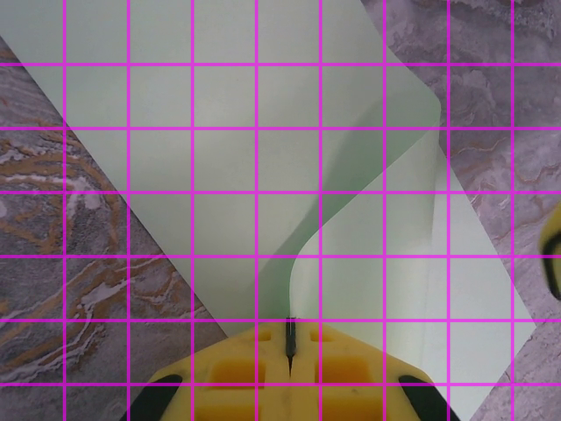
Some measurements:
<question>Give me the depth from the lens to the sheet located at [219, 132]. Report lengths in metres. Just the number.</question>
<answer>0.092</answer>
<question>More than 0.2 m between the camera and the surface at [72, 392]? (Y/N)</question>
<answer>N</answer>
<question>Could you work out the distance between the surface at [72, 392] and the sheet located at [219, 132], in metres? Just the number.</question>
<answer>0.070</answer>
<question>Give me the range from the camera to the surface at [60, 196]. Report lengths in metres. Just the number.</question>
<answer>0.077</answer>
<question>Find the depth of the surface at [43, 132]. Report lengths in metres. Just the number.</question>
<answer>0.076</answer>
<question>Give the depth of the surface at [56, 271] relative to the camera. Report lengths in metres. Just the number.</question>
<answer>0.076</answer>
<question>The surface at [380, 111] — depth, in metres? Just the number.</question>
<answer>0.113</answer>
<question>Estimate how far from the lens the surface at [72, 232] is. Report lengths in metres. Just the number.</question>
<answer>0.077</answer>
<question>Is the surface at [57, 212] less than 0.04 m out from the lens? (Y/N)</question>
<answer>N</answer>
